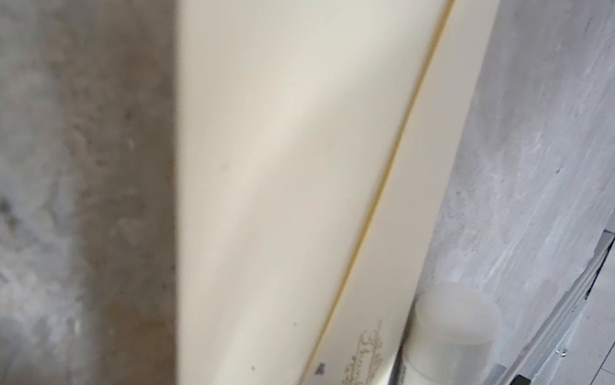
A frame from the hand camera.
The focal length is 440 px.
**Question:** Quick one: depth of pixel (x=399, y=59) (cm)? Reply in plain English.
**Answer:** The estimated depth of pixel (x=399, y=59) from the camera is 10.0 cm.

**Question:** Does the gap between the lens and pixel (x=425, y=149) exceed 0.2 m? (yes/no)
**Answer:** No

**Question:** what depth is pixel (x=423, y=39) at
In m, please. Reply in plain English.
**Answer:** The estimated depth of pixel (x=423, y=39) from the camera is 0.105 m.

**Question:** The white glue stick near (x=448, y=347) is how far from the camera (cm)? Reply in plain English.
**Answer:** From the lens, the white glue stick near (x=448, y=347) is about 15.7 cm away.

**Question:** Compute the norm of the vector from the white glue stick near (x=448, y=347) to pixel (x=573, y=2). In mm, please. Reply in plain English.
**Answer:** As the crow flies, the white glue stick near (x=448, y=347) to pixel (x=573, y=2) is 110 mm.

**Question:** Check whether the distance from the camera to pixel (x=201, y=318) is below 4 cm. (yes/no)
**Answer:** No

